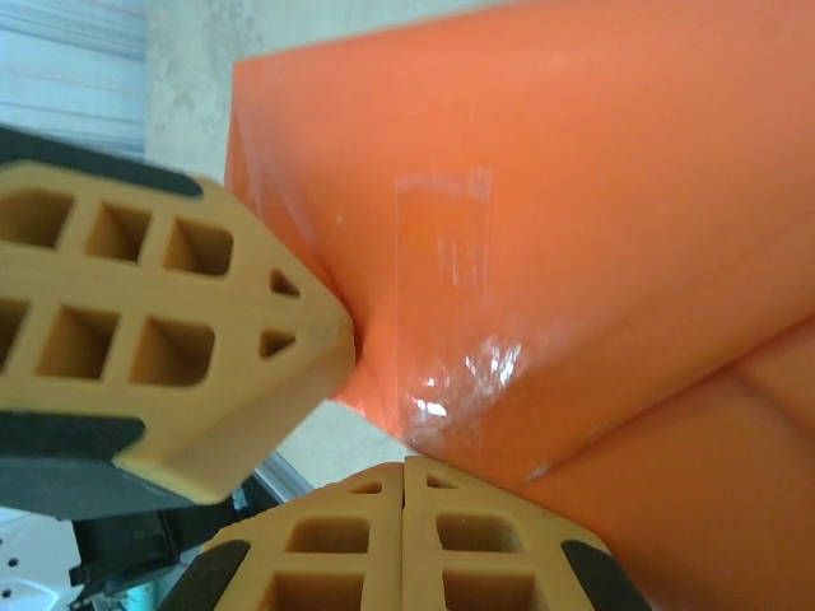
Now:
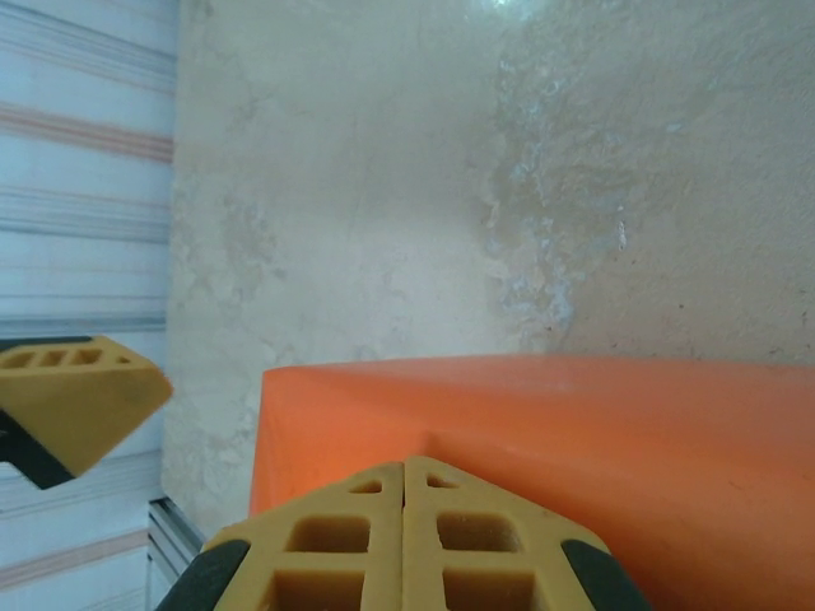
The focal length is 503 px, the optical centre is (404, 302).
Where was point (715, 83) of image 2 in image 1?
out of view
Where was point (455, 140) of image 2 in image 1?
out of view
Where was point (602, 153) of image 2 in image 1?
out of view
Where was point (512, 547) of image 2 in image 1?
on the gripper
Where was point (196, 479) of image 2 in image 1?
hidden
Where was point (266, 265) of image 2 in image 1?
hidden
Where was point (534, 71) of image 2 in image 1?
out of view
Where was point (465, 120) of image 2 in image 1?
out of view
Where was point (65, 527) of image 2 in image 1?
hidden
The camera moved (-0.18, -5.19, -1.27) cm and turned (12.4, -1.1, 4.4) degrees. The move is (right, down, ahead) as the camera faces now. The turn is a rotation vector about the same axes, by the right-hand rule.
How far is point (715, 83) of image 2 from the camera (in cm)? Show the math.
Match in image 1: out of view, so can't triangulate
Depth by eye ~ 19.2 cm
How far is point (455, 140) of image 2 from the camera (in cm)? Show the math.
Match in image 1: out of view, so can't triangulate
Depth by eye ~ 28.7 cm
